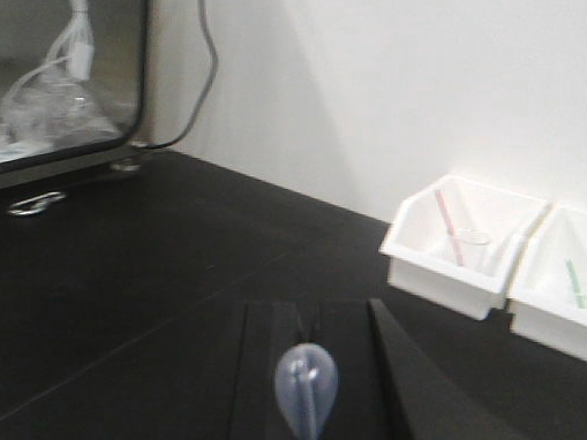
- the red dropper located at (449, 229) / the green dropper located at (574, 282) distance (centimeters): 16.6
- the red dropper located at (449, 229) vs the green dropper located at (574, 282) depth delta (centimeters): 10.4
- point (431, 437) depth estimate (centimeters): 7.4
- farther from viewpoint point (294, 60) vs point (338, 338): point (294, 60)
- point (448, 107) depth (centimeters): 85.8
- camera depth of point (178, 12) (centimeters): 109.1
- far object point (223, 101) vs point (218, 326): point (223, 101)
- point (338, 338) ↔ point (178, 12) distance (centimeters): 109.8
